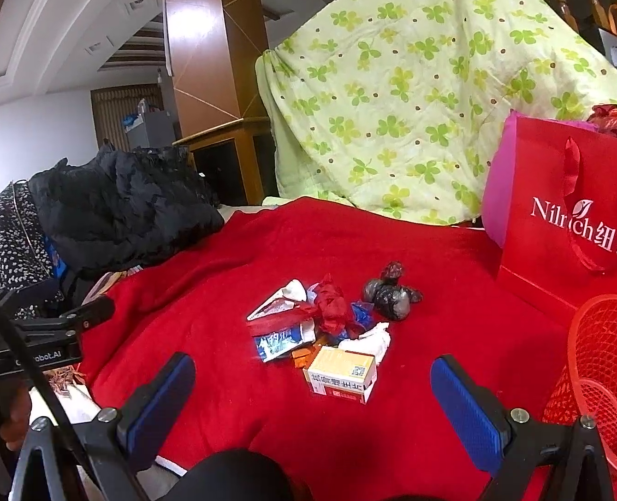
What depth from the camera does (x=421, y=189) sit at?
3.143 ft

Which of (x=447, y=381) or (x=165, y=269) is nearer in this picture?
(x=447, y=381)

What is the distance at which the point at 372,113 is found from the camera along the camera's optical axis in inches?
40.63

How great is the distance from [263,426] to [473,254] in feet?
1.949

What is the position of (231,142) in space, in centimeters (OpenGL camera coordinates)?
(-33.3, 47.6, -114.4)

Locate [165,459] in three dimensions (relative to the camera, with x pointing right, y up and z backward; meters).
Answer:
(-0.208, -0.294, -0.285)

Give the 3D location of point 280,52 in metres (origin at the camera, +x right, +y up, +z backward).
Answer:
(-0.132, 0.939, -1.094)

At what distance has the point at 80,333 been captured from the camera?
13.0 centimetres

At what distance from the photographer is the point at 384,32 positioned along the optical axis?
2.894 feet

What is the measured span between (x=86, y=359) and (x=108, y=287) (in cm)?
19.2

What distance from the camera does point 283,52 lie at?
3.570 feet

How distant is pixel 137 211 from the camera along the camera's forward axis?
30.56 inches

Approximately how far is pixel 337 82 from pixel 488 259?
2.999 ft

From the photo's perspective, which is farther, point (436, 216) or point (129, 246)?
point (436, 216)

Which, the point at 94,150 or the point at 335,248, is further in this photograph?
the point at 94,150

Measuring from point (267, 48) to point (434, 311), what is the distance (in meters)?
1.463

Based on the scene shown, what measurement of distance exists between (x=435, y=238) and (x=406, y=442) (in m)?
0.605

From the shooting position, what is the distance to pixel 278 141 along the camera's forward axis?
48.55 inches

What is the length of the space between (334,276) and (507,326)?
0.385 metres

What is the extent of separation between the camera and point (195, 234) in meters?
0.822

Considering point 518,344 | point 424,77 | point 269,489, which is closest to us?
point 269,489

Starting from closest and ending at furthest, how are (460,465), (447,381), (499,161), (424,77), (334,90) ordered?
(447,381) → (460,465) → (499,161) → (424,77) → (334,90)

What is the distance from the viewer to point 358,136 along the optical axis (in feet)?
3.520
